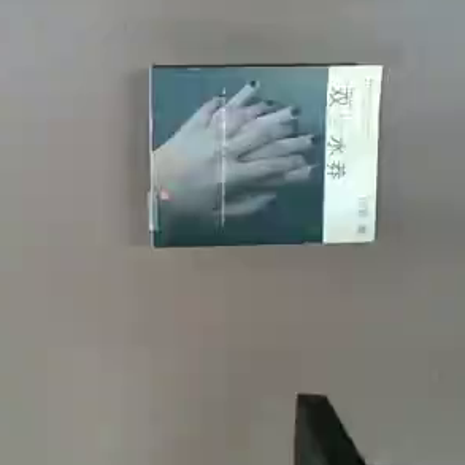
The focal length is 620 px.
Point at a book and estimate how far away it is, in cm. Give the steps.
Position in the image: (264, 151)
Edges: (151, 156), (378, 156)
Size in pixels = 378 - 151 = 227 px
True size ≈ 21.1 cm
Depth = focal length * true size / size in pixels = 620 * 21.1 / 227 = 57.6 cm
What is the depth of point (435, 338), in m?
0.621
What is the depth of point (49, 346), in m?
0.628
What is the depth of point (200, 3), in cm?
55.8
